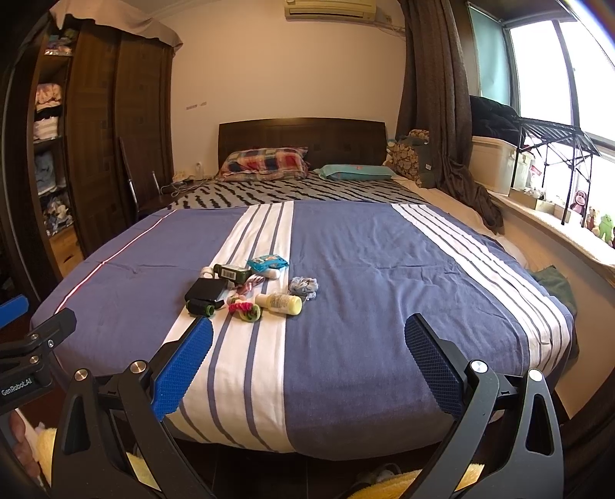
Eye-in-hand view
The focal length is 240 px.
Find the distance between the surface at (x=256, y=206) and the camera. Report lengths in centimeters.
101.2 cm from the camera.

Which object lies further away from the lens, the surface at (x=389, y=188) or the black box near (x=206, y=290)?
The surface at (x=389, y=188) is further.

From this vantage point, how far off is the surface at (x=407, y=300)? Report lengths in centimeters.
Approximately 41.1 cm.

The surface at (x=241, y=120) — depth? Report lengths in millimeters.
I'd say 1822 mm.

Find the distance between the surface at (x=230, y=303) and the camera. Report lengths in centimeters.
About 39.3 cm from the camera.

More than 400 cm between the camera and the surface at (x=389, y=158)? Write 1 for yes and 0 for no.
0

